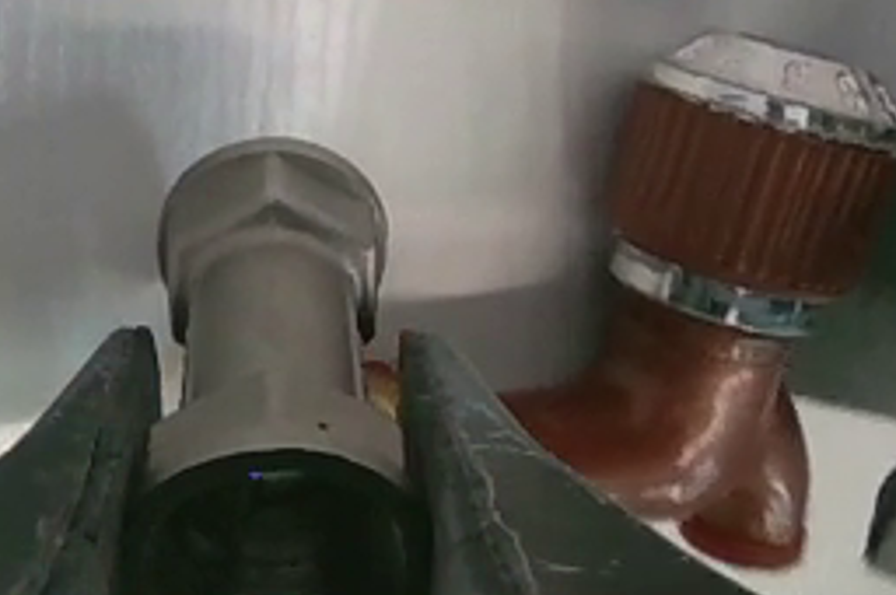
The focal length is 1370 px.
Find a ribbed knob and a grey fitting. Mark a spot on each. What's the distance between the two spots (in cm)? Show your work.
Ribbed knob: pixel (761, 148), depth ≈ 18.4 cm
Grey fitting: pixel (278, 530), depth ≈ 11.8 cm
Gap across the image ≈ 7.4 cm
Depth gap = 18.4 - 11.8 = 6.6 cm
Straight-line distance = √(gap across the image² + depth gap²) = √(7.4² + 6.6²) = 9.9 cm
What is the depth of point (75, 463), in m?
0.10
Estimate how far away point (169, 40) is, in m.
0.16
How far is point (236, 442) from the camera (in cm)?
10.6
